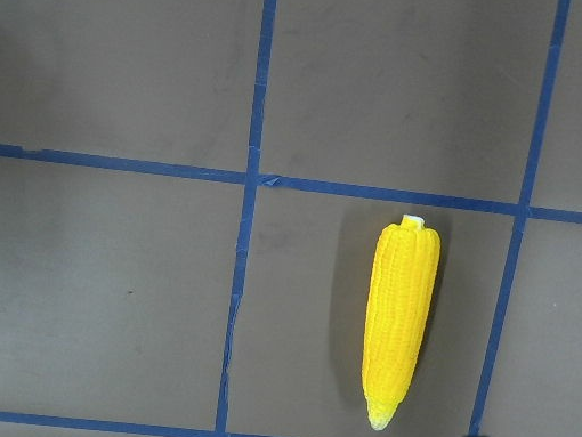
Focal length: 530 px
In real life, the corn is about 7.4 in long.
The physical width of the corn comes out to 1.8 in.
